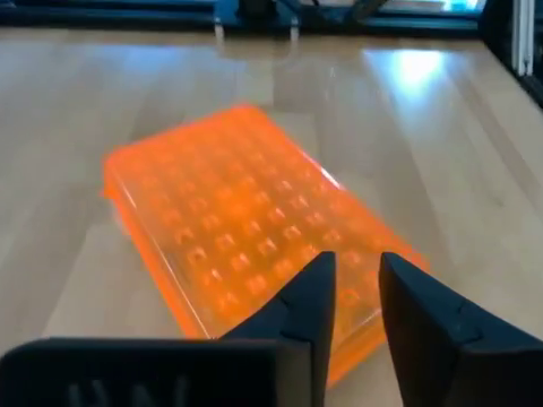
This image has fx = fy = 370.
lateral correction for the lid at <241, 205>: left
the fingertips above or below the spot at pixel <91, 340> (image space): above
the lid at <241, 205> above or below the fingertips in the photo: above
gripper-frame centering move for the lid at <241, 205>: left: 0.062 metres / down: 0.021 metres
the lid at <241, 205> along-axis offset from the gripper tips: 0.118 metres
